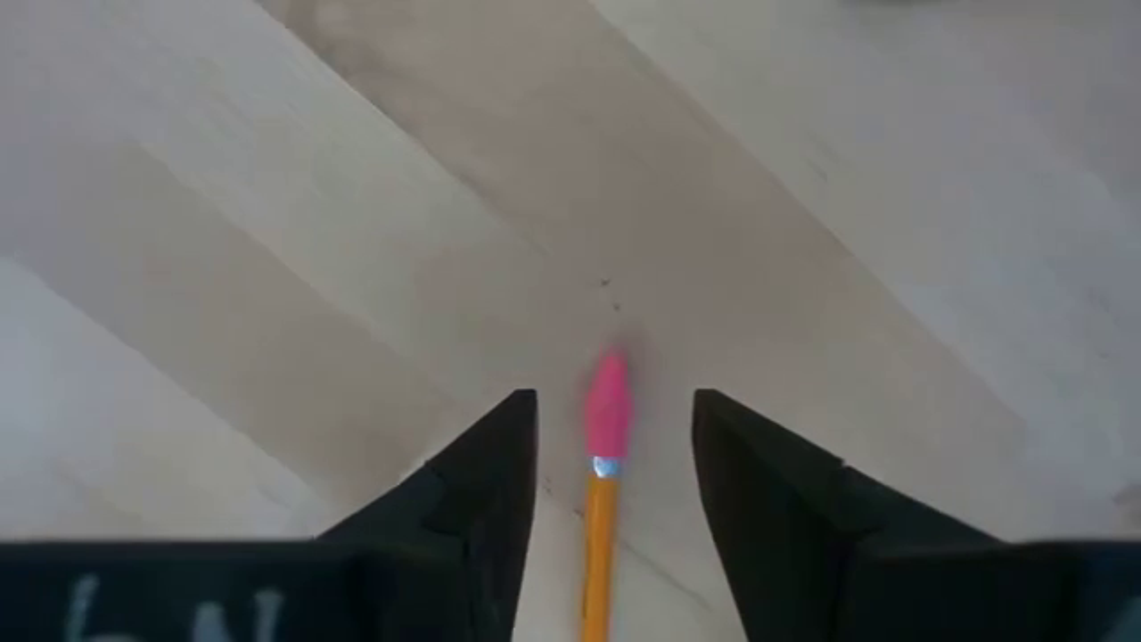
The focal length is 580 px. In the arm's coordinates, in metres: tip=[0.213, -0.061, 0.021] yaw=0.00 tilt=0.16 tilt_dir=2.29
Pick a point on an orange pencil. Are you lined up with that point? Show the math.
Orange pencil: at (608, 398)
Going straight down, the gripper lands at: (627, 354)
Offset right in the image: about -0.004 m
Offset up in the image: about -0.012 m
Image right, in the arm's axes = (cos(yaw), sin(yaw)) = (cos(0.00), sin(0.00)) = (1.000, 0.000)
Image up, in the arm's axes = (-sin(yaw), cos(yaw)) = (0.000, 1.000)
Move = offset right * image right + offset up * image up = -0.004 * (1.000, 0.000) + (-0.012) * (0.000, 1.000) = (-0.004, -0.012) m
New position = tip + move = (0.213, -0.061) + (-0.004, -0.012) = (0.209, -0.073) m
Length of the move = sqrt((-0.004)^2 + (-0.012)^2) = 0.013 m
Lined up (within 0.02 m)? 0.013 < 0.02, so yes
